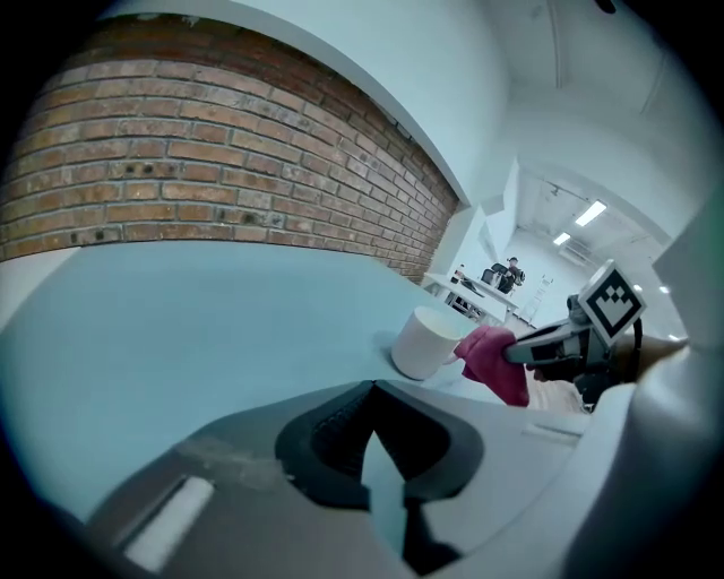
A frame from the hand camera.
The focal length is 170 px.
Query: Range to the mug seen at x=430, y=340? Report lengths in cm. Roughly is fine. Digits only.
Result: 22
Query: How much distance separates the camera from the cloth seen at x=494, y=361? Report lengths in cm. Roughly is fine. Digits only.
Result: 21
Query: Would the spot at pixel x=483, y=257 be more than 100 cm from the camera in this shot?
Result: yes
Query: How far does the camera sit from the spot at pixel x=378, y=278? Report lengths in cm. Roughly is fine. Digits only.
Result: 64
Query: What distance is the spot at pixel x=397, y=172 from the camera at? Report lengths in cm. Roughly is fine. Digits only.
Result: 76
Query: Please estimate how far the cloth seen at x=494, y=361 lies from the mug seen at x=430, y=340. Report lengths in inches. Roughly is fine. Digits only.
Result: 4
